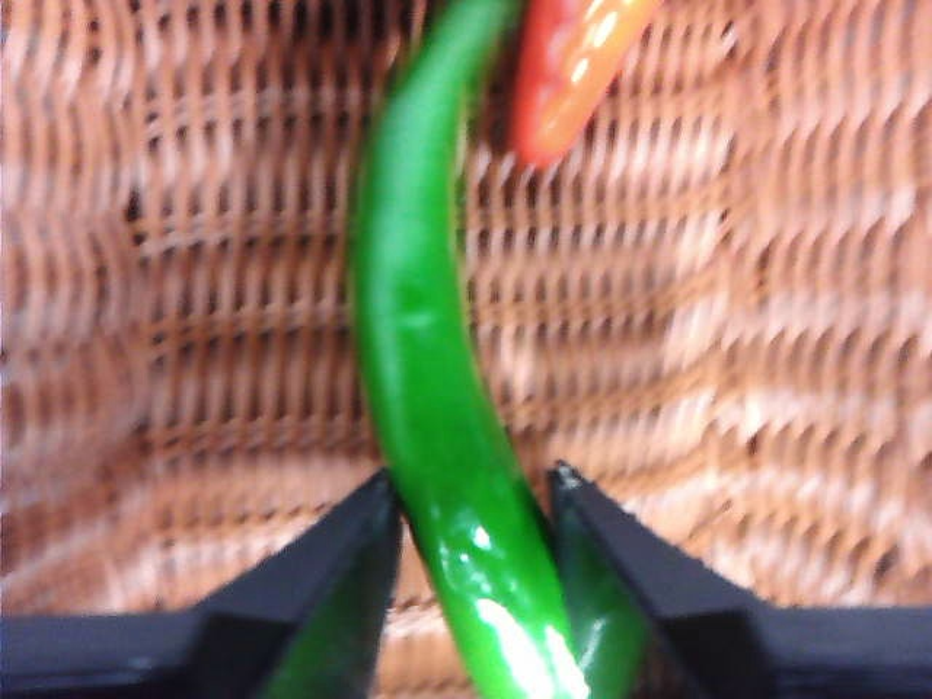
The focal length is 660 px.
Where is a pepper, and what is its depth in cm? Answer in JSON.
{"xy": [577, 40], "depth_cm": 13.2}
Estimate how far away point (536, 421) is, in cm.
15.7
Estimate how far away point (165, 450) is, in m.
0.141
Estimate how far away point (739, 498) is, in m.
0.160
